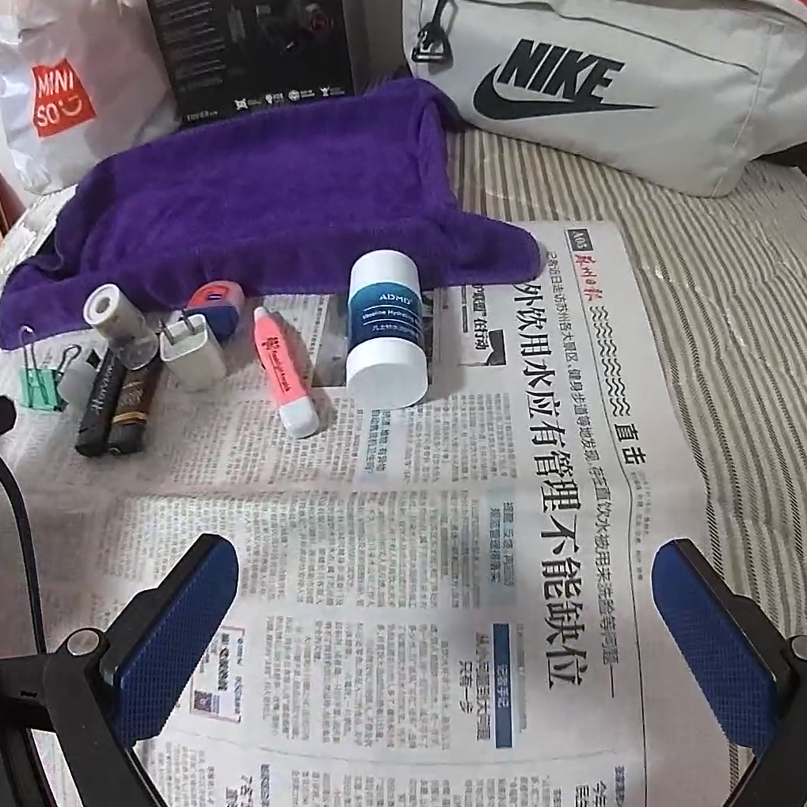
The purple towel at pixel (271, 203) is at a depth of 12.7 inches.
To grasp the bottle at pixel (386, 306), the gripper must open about 1.3 inches.
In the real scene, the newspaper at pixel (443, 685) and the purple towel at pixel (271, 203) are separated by 12.8 inches, point to point.
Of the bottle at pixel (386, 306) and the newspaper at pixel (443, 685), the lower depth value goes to the newspaper.
